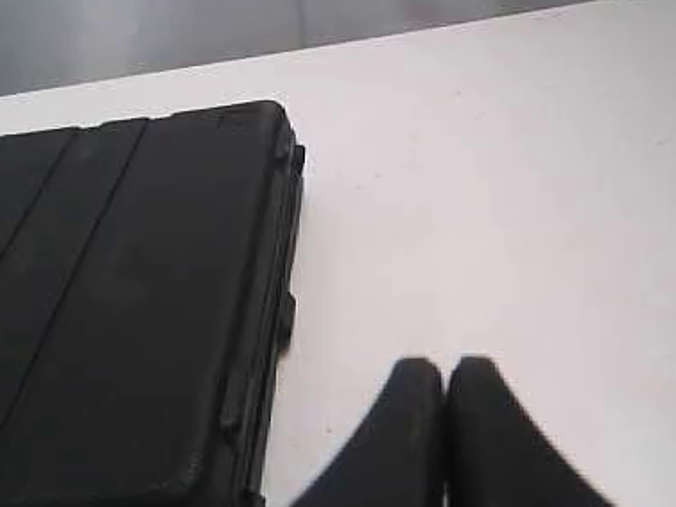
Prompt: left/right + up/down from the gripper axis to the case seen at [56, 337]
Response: left: 13.8 cm; down: 8.0 cm

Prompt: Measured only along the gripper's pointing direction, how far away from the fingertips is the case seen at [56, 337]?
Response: approximately 19.5 cm

